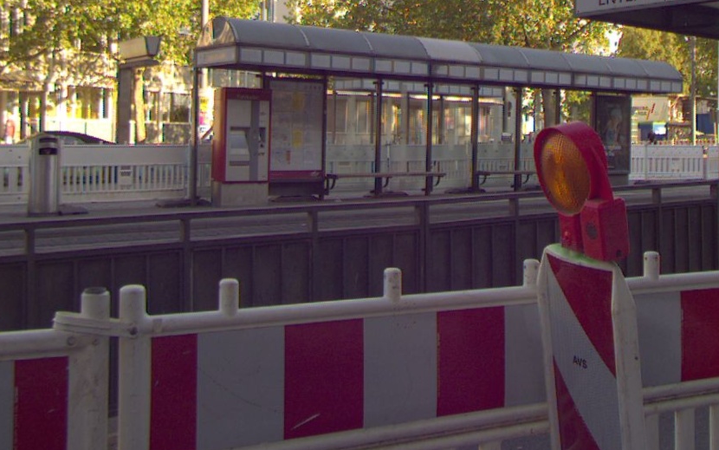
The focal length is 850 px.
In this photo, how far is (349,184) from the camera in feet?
55.8

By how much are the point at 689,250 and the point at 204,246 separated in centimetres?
575

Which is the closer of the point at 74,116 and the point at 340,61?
the point at 340,61

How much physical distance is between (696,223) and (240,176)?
9591 millimetres

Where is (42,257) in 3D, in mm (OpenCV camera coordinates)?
(-3457, 327, 9579)

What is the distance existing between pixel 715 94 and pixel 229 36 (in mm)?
8564

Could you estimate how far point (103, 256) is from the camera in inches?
381

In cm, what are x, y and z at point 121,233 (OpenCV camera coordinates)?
(-315, 9, 1155)

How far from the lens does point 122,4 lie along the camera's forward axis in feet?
106

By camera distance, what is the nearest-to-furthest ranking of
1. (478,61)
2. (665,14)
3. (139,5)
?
(665,14) → (478,61) → (139,5)

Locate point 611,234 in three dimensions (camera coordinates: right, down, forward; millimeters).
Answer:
(1723, 61, 5823)

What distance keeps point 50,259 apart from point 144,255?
0.99 m

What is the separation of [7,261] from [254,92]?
6340 millimetres

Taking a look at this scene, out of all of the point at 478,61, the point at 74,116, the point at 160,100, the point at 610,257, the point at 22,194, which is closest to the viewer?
the point at 610,257

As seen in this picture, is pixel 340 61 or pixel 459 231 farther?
pixel 340 61

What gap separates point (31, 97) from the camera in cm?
4840

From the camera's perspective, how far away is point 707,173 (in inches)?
254

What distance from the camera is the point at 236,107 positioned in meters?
14.6

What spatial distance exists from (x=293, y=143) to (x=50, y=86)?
35.2 m

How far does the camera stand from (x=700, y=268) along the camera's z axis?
639cm

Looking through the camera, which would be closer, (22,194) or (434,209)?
(22,194)

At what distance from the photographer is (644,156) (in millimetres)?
22857

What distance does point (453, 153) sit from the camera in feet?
61.4
